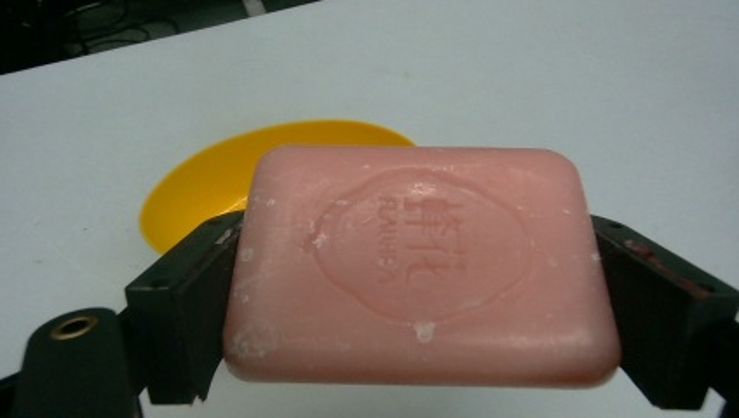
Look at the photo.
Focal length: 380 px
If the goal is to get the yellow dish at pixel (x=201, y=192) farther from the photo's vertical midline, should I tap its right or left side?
right
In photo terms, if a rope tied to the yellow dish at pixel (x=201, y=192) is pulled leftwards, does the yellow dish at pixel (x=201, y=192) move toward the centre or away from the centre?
away from the centre
